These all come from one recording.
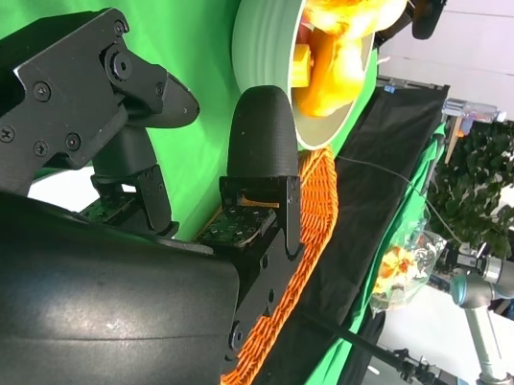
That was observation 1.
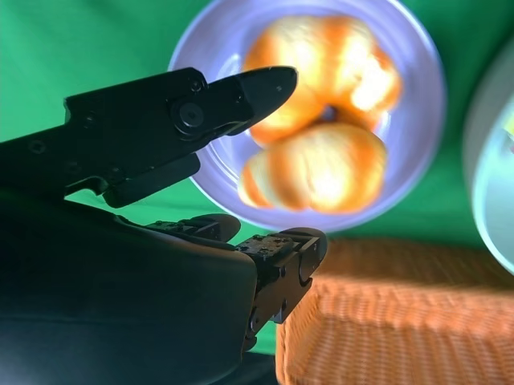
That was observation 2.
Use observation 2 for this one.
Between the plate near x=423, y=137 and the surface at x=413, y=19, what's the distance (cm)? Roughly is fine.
8
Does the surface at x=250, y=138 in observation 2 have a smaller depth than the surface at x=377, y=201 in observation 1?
Yes
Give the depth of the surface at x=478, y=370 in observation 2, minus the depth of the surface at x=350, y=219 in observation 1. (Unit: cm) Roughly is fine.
-73
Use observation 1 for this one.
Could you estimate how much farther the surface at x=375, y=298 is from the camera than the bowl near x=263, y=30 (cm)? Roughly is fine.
77
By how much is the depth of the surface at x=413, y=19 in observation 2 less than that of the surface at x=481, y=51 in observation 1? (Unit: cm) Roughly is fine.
214
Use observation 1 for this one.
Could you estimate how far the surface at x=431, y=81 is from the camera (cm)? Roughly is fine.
266
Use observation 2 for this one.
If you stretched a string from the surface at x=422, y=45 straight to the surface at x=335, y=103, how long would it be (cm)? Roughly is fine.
6
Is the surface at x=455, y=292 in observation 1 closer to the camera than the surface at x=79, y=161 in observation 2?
No
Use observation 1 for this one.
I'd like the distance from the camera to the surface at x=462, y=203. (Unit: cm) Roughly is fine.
408
